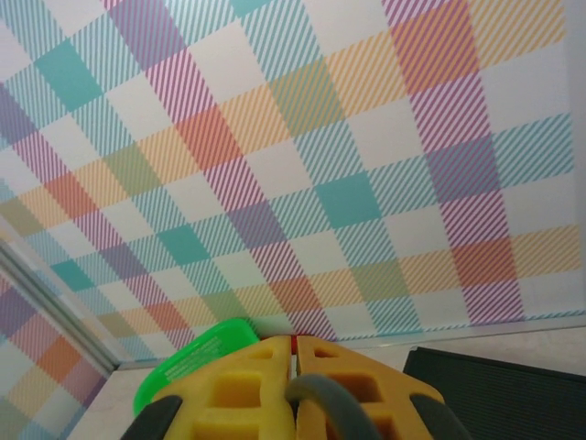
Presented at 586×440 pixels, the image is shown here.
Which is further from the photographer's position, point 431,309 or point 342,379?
point 431,309

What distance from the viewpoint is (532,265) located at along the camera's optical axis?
0.57 m

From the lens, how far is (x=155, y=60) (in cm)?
52.9

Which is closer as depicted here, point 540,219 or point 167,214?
point 540,219

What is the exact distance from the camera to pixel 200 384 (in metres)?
0.07

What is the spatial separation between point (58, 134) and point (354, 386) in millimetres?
742

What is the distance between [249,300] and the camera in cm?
77.2

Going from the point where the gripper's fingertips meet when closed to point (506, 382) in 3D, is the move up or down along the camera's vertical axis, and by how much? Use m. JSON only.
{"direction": "down", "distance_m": 0.182}

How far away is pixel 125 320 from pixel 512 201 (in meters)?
0.89

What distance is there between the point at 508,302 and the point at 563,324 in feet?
0.28

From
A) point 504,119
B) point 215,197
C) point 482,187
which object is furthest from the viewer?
point 215,197

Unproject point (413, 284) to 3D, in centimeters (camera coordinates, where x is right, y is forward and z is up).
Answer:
(22.6, 65.0, -11.5)

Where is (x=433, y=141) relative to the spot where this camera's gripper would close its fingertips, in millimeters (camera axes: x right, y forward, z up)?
(203, 412, 147)

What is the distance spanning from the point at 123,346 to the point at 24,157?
0.56m

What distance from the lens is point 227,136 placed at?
57.2cm

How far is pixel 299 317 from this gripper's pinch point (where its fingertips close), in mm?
694

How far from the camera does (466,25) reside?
0.42 m

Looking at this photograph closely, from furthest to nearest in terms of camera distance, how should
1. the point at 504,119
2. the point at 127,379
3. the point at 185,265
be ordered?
the point at 127,379, the point at 185,265, the point at 504,119

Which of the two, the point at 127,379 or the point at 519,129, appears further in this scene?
the point at 127,379

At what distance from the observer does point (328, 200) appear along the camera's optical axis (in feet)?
1.95

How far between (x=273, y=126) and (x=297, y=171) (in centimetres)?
8.2

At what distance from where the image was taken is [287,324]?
2.575ft

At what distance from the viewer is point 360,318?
2.381ft

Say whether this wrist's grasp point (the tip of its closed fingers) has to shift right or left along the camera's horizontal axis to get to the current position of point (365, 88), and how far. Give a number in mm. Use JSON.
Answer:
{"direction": "right", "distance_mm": 103}

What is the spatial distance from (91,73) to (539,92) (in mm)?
642

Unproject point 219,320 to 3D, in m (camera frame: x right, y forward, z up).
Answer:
(-0.161, 0.834, -0.230)

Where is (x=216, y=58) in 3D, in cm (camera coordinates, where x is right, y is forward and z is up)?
(-10.2, 50.8, 23.1)
